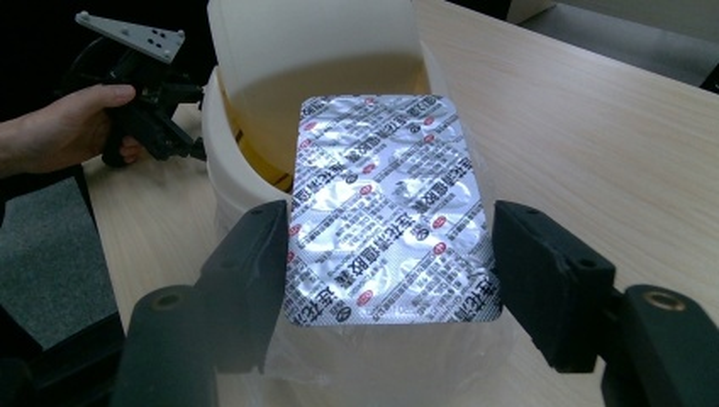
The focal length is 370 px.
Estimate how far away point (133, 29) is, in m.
0.32
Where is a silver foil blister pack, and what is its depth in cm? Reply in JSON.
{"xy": [390, 258], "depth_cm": 9.0}
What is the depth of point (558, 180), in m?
0.34
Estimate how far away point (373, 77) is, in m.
0.17
